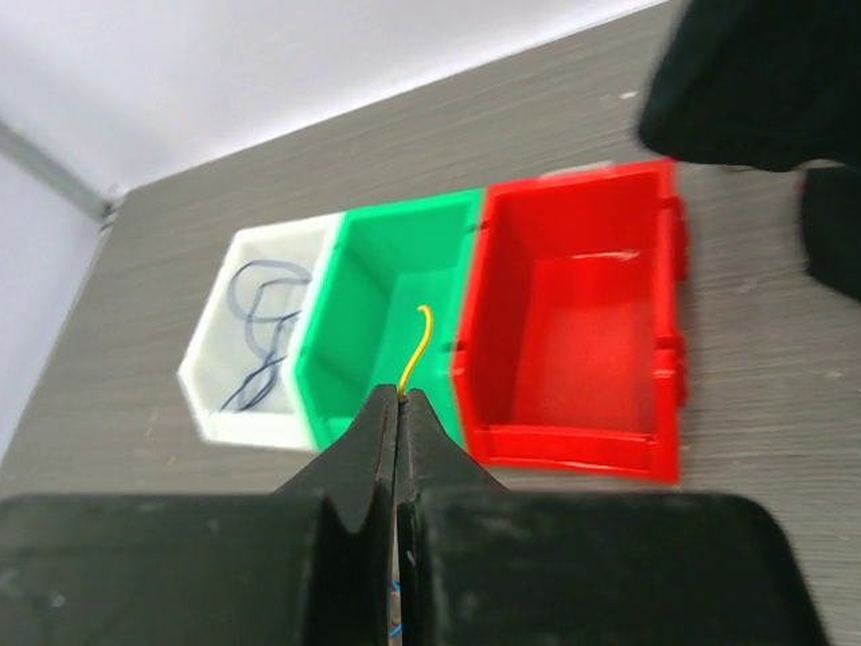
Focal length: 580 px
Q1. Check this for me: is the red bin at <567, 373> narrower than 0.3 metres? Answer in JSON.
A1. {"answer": true}

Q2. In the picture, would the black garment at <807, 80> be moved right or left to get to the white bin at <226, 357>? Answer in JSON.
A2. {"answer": "left"}

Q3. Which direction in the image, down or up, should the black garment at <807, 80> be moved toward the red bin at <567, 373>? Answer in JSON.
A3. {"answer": "down"}

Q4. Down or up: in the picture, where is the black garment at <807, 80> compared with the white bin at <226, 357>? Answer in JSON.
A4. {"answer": "up"}

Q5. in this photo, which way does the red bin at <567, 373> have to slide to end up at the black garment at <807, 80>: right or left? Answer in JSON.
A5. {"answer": "right"}

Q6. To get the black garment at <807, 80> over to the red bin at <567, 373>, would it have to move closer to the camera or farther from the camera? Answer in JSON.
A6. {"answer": "farther"}

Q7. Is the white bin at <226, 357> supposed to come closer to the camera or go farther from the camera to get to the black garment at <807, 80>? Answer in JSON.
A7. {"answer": "closer"}

